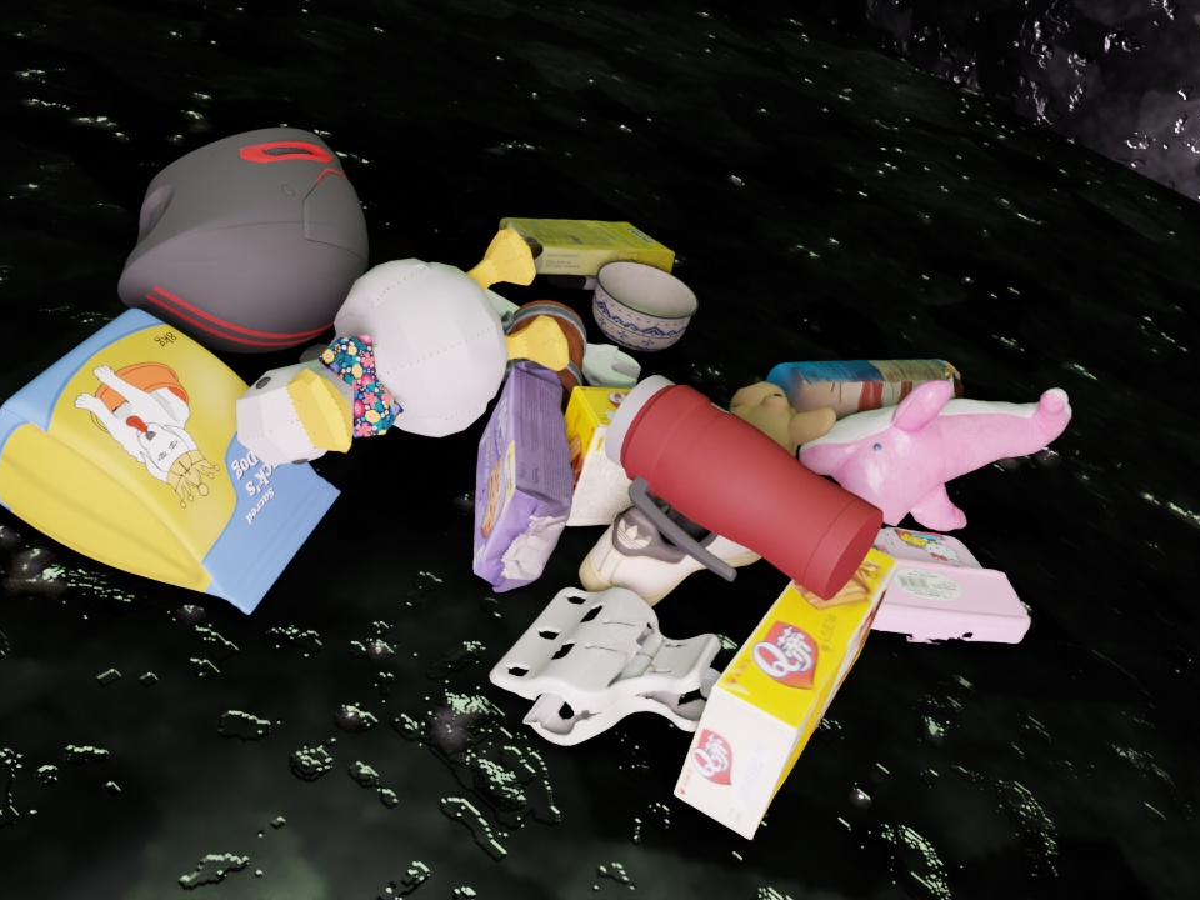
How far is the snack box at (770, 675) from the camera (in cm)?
82.9
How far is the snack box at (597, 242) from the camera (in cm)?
133.6
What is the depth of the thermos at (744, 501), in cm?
83.7
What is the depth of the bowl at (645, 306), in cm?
125.5
